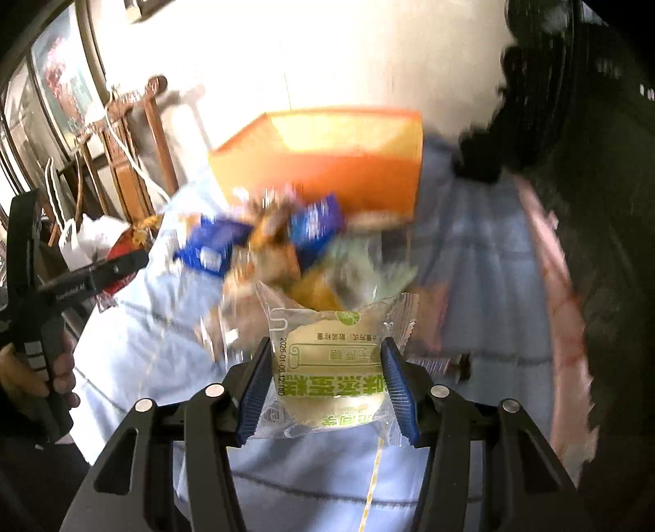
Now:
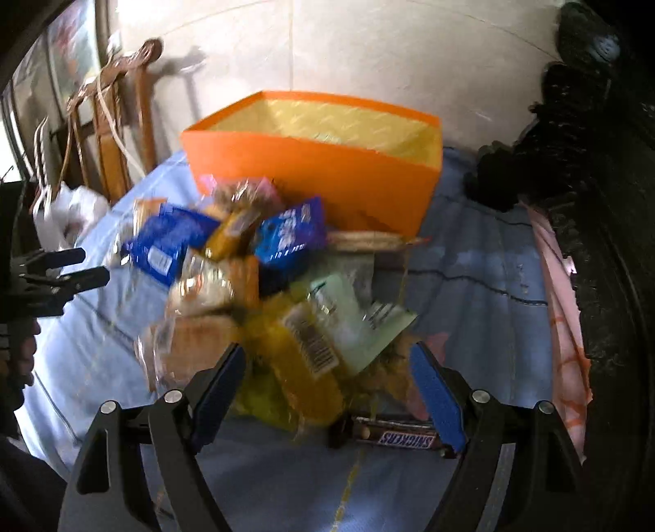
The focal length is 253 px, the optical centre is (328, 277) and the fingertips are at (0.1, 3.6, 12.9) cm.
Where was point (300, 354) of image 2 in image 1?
[336, 304]
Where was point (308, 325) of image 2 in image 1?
[339, 286]
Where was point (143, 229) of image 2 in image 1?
[191, 237]
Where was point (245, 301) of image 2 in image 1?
[289, 275]
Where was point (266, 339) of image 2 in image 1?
[309, 299]
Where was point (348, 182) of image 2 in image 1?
[353, 179]
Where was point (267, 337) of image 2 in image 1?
[310, 297]
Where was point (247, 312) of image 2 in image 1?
[292, 282]
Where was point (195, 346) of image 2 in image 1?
[256, 313]
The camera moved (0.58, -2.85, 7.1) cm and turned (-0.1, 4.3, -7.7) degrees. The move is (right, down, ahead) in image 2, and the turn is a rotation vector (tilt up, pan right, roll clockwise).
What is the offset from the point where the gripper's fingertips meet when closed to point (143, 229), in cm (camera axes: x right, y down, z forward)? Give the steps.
Same point in image 1: (191, 237)
Lens distortion: too large to triangulate
Estimated depth ≈ 23.1 cm
Right of the camera ≈ -21.5 cm
Down from the camera ≈ -5.6 cm
Offset = (right, down, depth) - fingertips = (-21.5, -5.6, 23.1) - (0.1, 3.6, 12.9) = (-21.6, -9.2, 10.2) cm
Is that point where the fingertips would close? no
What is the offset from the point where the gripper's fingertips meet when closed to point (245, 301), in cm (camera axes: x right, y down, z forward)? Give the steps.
Same point in image 1: (289, 275)
Lens distortion: small
Corrected for the turn = (289, 275) rotated by (0.1, -4.3, 7.7) degrees = (270, 268)
Shift in y = 268 - 301 = -33 px
Pixels from centre = 268 - 277 = -9 px
Depth = (focal length × move down - pixels from centre × move ahead) / shift = (253 × (-2.85) - (-9) × 7.1) / (-33) = (-721.05 - (-63.9)) / (-33) = -657.15 / (-33) = 19.9 cm
Right of the camera ≈ -6.9 cm
Down from the camera ≈ 1.9 cm
Offset = (right, down, depth) - fingertips = (-6.9, 1.9, 19.9) - (0.1, 3.6, 12.9) = (-7.0, -1.7, 7.0) cm
Is that point where the fingertips would close? no
